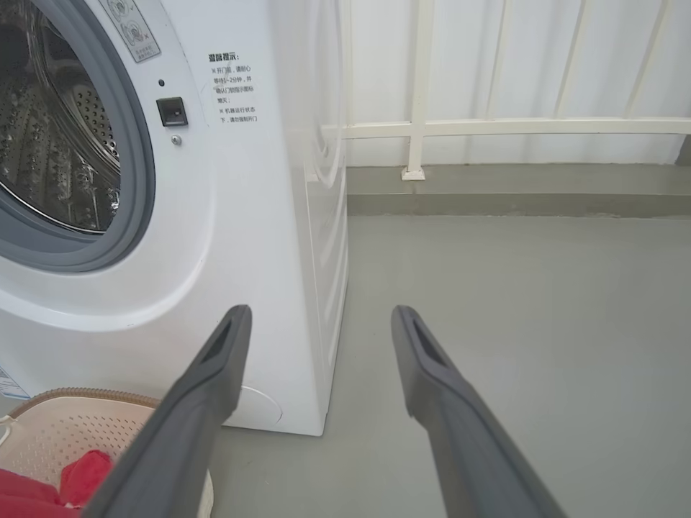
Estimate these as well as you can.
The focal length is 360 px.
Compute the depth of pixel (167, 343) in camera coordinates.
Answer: about 39.9 cm
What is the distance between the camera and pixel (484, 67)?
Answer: about 99.6 cm
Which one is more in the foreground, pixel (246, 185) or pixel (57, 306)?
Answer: pixel (246, 185)
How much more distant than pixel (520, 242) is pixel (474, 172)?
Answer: about 21.9 cm
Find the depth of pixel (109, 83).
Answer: about 25.3 cm
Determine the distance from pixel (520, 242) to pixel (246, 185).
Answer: about 85.1 cm
